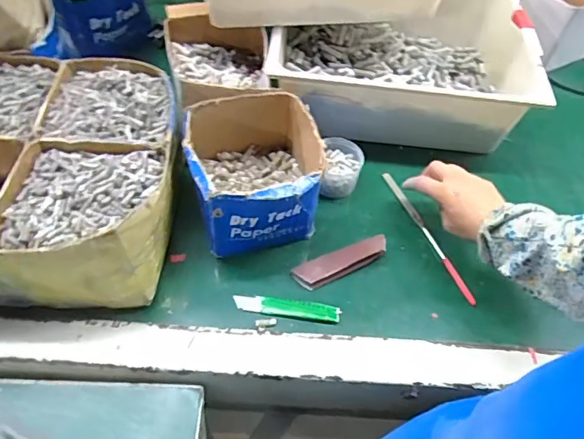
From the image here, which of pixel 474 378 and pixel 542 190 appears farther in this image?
pixel 542 190

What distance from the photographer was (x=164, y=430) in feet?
1.558

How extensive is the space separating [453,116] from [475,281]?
21.7 centimetres

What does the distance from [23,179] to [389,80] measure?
474 millimetres

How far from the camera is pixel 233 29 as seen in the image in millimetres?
669

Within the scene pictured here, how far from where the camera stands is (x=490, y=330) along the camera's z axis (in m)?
0.549

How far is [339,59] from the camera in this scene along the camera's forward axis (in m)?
0.719

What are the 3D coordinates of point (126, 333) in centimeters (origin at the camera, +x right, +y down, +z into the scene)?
(-17.0, 11.7, 50.9)

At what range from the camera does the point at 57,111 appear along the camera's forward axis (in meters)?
0.539

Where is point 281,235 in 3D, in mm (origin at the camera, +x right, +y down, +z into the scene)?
(-12, 18, 571)

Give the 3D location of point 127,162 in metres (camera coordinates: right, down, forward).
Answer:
(-0.166, -0.058, 0.500)

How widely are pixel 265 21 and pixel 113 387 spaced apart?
0.486 m

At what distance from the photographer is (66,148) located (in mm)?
515

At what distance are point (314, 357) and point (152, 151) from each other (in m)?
0.271

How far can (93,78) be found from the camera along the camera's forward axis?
1.940 ft

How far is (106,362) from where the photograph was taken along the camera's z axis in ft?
1.614

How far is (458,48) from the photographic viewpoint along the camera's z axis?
82.2 cm

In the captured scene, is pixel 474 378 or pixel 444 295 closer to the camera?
pixel 474 378

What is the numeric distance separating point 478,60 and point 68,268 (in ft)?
2.231

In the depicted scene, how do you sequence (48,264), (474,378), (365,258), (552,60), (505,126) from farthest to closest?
(552,60) → (505,126) → (365,258) → (474,378) → (48,264)

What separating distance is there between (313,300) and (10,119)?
38.4 centimetres

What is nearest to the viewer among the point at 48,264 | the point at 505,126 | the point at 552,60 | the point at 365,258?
the point at 48,264

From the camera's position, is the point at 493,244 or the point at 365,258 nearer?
the point at 493,244
